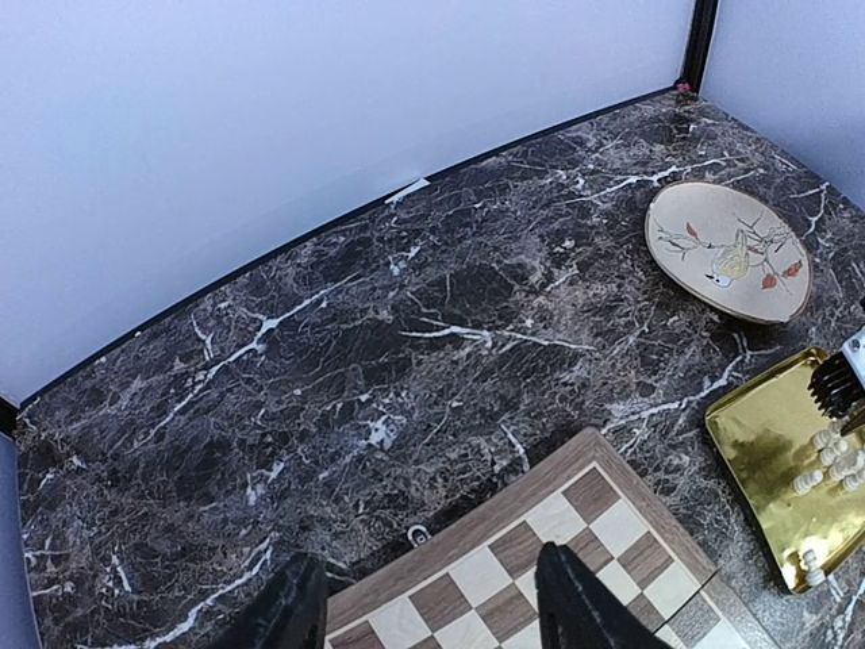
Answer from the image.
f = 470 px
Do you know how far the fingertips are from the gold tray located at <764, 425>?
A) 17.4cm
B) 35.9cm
B) 35.9cm
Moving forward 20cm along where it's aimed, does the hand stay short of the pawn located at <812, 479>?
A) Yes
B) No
B) No
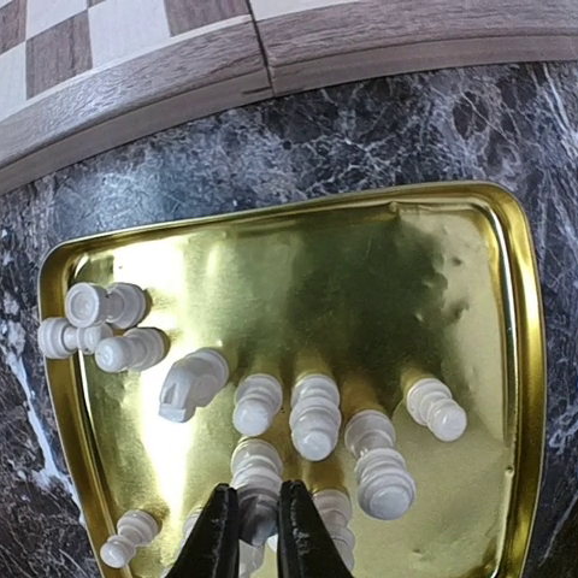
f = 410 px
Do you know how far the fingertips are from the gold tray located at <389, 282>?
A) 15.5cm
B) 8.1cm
B) 8.1cm
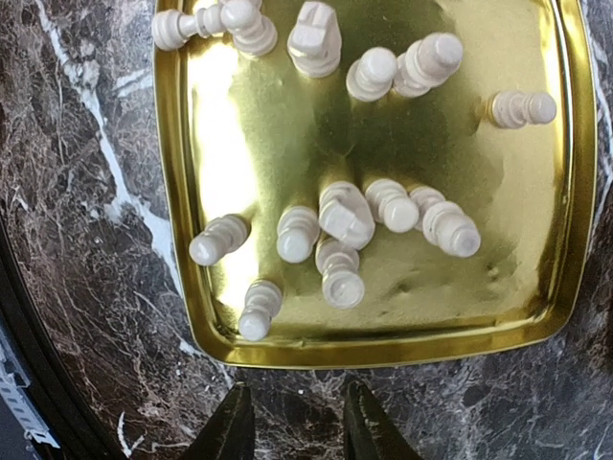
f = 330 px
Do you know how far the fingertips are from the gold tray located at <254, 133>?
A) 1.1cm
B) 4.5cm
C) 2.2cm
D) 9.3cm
D) 9.3cm
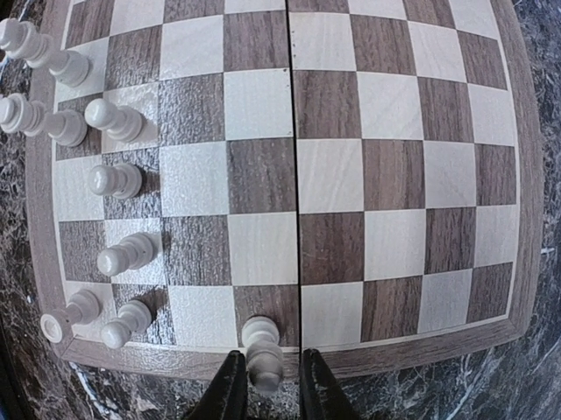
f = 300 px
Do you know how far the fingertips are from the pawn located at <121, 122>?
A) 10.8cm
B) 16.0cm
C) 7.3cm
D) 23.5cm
A) 10.8cm
